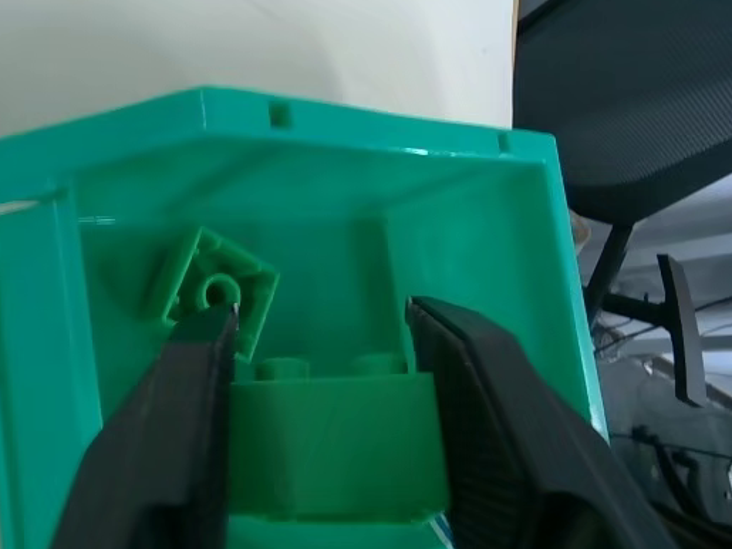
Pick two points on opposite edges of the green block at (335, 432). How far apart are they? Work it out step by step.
Physical size ≈ 2.0 cm
Edges: (333, 378), (339, 523)
Size in the image = √((339 − 333)² + (523 − 378)²) = 145 px
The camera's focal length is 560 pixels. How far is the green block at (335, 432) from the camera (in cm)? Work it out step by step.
Depth = focal length × physical size ÷ size in the image = 560 × 2.0 ÷ 145 = 7.7 cm
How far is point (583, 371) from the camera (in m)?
0.189
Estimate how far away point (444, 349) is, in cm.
7.9
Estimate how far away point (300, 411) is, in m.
0.080
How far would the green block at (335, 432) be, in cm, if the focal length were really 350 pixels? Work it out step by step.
Depth = focal length × physical size ÷ size in the image = 350 × 2.0 ÷ 145 = 4.8 cm
